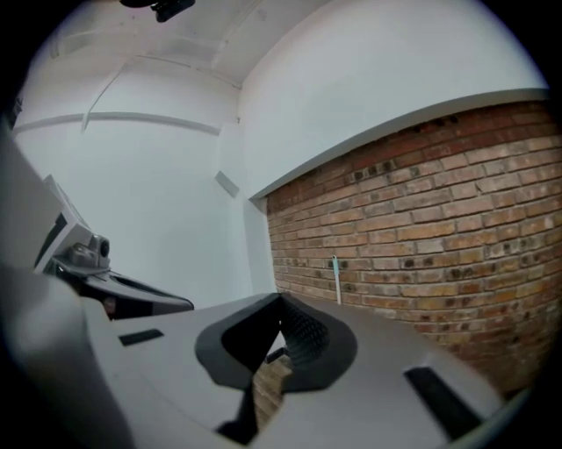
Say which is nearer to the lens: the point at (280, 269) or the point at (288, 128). The point at (288, 128)
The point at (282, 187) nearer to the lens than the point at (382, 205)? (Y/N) N
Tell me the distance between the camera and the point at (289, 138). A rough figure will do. Roughly 26 inches
